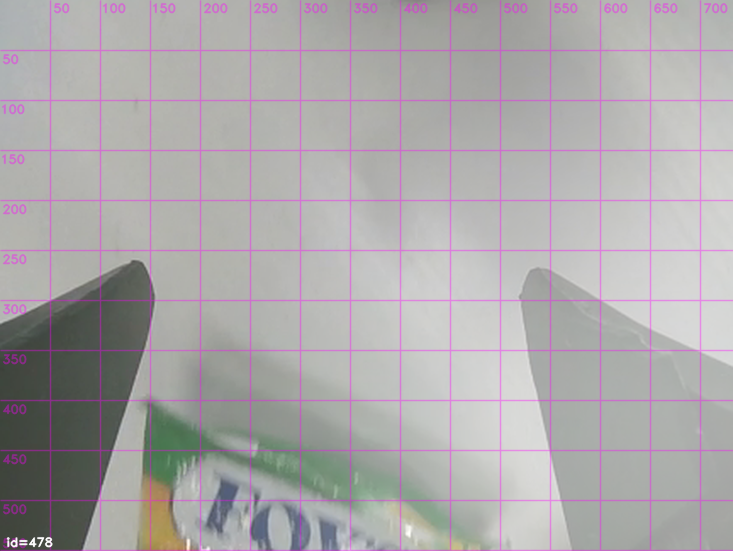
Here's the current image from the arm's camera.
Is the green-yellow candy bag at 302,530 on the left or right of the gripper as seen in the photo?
left
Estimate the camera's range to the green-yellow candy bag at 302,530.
about 232 mm
